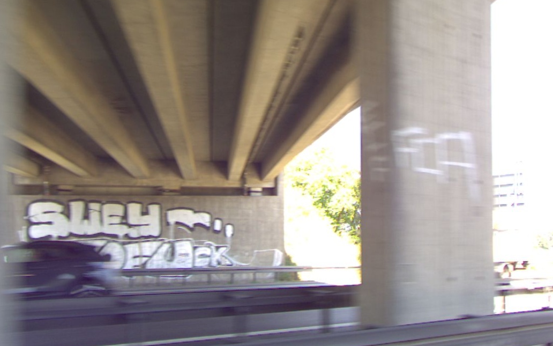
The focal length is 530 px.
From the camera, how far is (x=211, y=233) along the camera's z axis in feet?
94.2

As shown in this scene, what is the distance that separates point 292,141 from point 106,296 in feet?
52.0

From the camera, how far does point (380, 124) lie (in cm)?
561

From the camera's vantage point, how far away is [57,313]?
16.2 ft

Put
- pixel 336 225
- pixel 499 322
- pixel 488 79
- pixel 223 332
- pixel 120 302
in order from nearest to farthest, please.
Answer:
1. pixel 499 322
2. pixel 120 302
3. pixel 488 79
4. pixel 223 332
5. pixel 336 225

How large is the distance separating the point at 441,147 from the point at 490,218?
1139 millimetres

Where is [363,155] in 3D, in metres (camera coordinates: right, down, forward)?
(0.91, -0.17, 5.78)

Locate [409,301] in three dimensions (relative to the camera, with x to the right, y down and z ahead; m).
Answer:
(1.38, 1.29, 5.58)

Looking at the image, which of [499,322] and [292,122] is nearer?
[499,322]

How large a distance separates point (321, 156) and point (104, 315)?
148 feet

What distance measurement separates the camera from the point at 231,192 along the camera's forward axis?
31.2 meters

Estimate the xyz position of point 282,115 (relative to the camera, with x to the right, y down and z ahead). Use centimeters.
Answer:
(19, -214, 2121)

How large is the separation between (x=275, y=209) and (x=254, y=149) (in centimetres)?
488

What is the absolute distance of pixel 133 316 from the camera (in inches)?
208

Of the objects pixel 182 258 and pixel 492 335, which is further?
pixel 182 258

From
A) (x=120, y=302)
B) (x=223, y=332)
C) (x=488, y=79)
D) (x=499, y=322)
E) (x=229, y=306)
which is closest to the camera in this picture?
(x=499, y=322)

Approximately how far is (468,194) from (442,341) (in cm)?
239

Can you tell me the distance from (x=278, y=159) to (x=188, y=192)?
587 centimetres

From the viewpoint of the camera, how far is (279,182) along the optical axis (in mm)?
31828

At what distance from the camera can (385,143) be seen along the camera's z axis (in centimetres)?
561

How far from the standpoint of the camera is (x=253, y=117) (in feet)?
55.0

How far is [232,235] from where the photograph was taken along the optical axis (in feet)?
96.4

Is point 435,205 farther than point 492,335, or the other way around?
point 435,205
